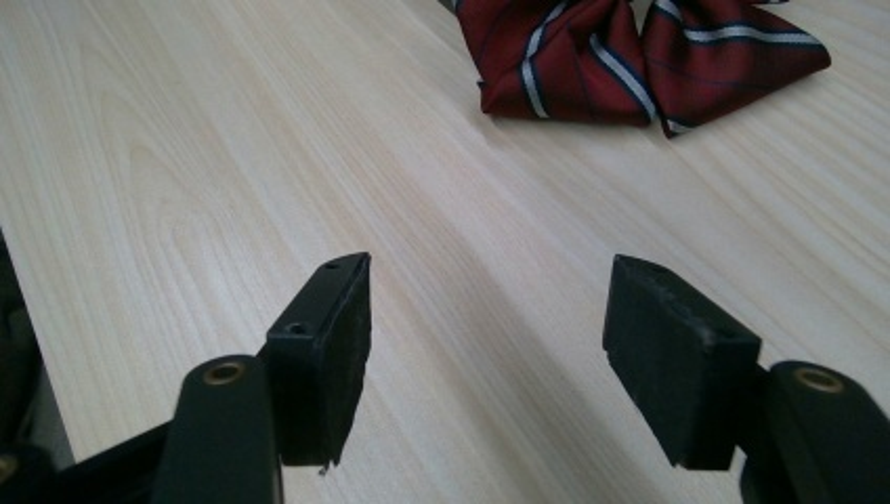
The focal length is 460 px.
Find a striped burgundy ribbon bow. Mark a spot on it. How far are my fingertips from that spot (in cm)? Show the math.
Where the fingertips would meet: at (480, 287), depth ≈ 11.2 cm
Striped burgundy ribbon bow: at (569, 68), depth ≈ 16.9 cm
Ahead = object depth − fingertip depth = 16.9 − 11.2 = 5.7 cm
Right of the fingertips ≈ 3.8 cm
Down from the fingertips ≈ -7.7 cm
Total distance = √(ahead² + right² + down²) = √(5.7² + 3.8² + (-7.7)²) = 10.3 cm
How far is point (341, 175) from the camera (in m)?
0.193
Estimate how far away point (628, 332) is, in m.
0.093
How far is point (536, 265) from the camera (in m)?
0.168
